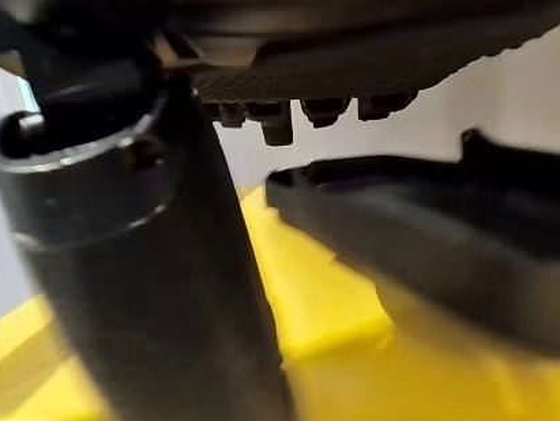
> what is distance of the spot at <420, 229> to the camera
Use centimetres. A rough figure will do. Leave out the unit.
14
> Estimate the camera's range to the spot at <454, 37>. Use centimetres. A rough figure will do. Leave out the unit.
7
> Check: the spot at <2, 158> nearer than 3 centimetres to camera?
no
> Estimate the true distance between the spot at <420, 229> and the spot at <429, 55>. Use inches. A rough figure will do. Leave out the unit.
3
